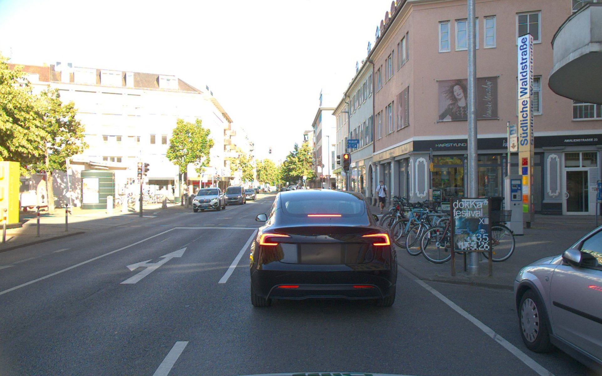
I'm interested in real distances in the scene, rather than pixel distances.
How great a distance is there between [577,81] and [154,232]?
13.5 m

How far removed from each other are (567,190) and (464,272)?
2393 centimetres

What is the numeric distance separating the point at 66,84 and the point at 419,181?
2631 inches

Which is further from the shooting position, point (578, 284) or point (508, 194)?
point (508, 194)

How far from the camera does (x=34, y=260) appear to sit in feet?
37.7

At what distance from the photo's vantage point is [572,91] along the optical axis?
1270 centimetres

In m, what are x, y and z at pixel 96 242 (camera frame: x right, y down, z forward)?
(-6.24, 1.64, 15.12)

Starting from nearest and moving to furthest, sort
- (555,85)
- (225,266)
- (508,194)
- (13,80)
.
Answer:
(225,266)
(555,85)
(508,194)
(13,80)

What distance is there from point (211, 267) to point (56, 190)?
35035 millimetres

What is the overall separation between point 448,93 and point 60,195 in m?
30.6

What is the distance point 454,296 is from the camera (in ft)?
23.3

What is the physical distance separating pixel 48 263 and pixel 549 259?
9961mm

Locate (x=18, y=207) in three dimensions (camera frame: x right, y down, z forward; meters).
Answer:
(-11.18, 0.82, 19.72)

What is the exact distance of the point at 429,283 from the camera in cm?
799

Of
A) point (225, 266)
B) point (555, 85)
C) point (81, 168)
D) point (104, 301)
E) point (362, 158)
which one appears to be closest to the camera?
point (104, 301)

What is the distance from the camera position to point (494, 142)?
26038 millimetres

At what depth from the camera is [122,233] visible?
1799 centimetres

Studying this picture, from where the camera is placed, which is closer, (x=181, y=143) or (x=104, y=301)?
(x=104, y=301)

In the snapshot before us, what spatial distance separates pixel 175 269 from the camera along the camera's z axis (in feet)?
30.6

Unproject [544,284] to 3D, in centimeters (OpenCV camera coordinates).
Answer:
(218, 87, 462)

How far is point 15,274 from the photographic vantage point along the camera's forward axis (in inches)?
377

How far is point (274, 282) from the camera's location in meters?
5.61

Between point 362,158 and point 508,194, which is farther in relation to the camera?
point 362,158
